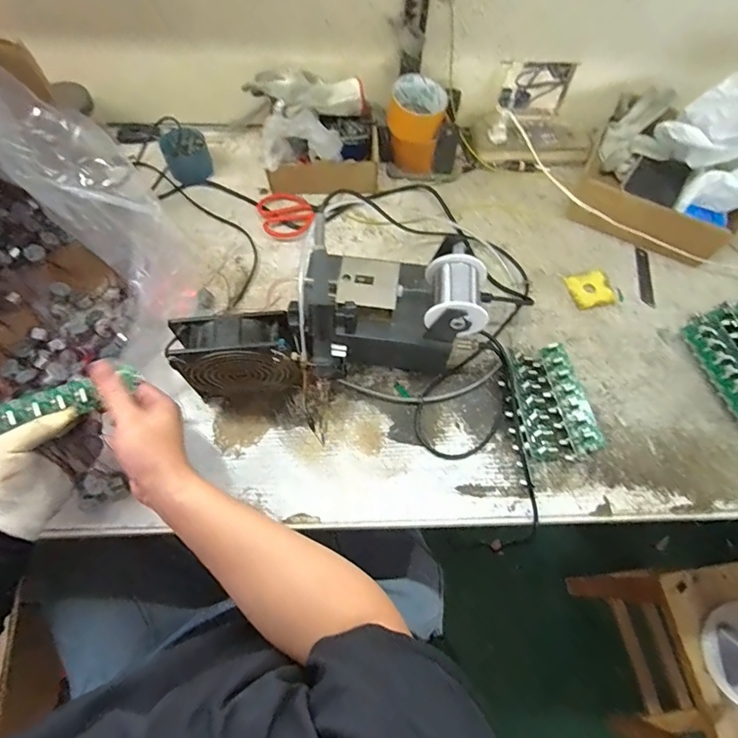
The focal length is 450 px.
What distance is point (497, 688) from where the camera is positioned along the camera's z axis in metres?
1.087

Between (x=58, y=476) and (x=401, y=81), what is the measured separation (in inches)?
25.13

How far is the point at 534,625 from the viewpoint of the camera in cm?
113.6

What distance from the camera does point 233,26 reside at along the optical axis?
2.028 feet

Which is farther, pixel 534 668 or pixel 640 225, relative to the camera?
pixel 534 668

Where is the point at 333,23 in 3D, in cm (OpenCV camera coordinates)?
(-4.7, -46.1, 60.3)

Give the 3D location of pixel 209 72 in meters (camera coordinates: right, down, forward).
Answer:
(-0.236, -0.439, 0.669)

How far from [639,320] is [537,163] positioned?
290 mm

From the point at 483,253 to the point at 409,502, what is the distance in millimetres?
364

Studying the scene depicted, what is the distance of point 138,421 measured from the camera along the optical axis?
397 mm

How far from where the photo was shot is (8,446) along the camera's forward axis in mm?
379

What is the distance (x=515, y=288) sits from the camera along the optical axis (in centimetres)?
61.7

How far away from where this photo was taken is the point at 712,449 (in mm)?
522

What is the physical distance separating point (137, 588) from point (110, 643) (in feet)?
0.619

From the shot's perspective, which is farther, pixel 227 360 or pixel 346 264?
pixel 346 264

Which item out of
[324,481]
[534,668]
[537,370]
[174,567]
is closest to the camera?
[324,481]

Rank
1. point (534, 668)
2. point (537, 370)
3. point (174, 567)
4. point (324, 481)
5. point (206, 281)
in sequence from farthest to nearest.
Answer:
point (534, 668)
point (174, 567)
point (206, 281)
point (537, 370)
point (324, 481)

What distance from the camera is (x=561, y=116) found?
72.7 centimetres

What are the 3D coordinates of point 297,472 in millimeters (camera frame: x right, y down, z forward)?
(-80, 115, 503)

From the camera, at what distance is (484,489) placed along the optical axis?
500 mm

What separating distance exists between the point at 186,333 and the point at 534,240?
483mm

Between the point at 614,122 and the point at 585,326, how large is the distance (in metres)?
0.343
